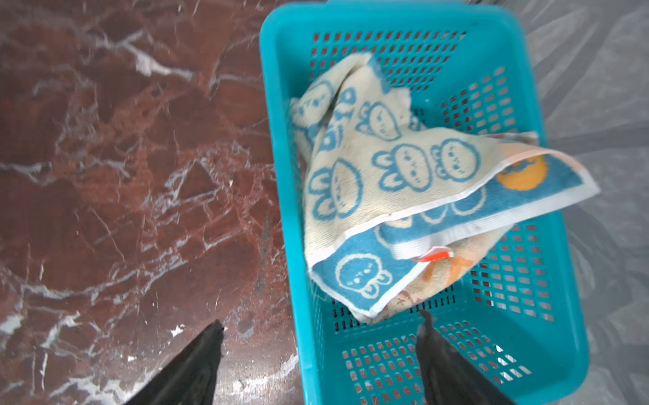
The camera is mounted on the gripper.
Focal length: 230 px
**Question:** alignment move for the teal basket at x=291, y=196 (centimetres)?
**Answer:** 1.8 centimetres left, 1.0 centimetres up

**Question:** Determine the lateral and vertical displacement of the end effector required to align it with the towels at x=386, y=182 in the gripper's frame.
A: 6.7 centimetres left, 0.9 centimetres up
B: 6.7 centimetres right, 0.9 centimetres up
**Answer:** B: 6.7 centimetres right, 0.9 centimetres up

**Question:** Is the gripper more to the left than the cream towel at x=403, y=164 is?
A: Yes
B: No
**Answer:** A: Yes

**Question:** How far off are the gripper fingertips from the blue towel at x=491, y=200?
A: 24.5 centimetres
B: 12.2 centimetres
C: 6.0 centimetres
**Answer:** A: 24.5 centimetres

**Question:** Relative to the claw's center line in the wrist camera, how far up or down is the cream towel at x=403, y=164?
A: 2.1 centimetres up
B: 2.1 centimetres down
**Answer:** A: 2.1 centimetres up

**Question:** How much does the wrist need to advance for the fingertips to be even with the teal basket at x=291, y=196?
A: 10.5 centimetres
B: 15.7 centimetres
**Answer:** A: 10.5 centimetres

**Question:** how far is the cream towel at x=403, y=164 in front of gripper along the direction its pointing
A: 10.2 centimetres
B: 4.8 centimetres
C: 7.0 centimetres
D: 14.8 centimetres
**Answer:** D: 14.8 centimetres

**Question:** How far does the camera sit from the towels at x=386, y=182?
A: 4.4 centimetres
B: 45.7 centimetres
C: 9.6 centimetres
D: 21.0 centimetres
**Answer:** D: 21.0 centimetres

